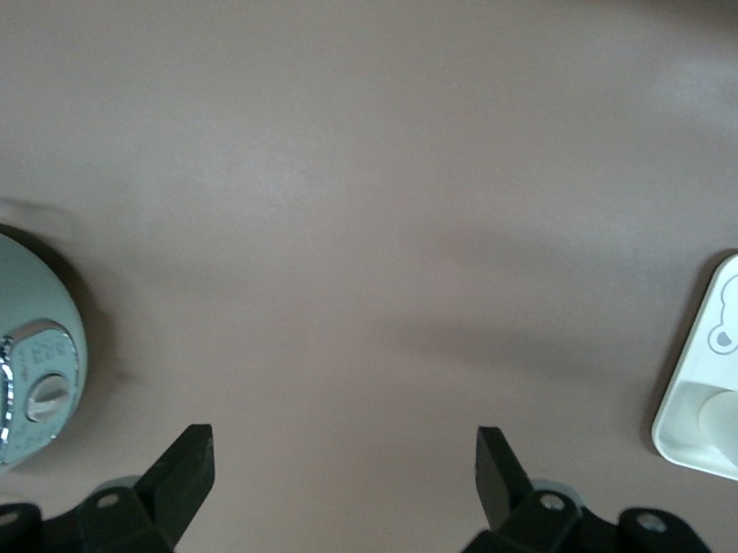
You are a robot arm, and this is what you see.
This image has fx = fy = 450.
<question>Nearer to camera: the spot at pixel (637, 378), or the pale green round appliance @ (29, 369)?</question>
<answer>The pale green round appliance @ (29, 369) is closer.</answer>
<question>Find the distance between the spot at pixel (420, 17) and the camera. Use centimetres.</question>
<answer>Close to 40.1 centimetres.</answer>
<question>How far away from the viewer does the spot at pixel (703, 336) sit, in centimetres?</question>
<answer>Depth: 43.3 centimetres.</answer>
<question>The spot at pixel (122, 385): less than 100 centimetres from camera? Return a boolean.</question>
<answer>true</answer>
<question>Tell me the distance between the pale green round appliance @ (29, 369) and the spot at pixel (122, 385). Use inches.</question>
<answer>Roughly 4.5 inches.</answer>
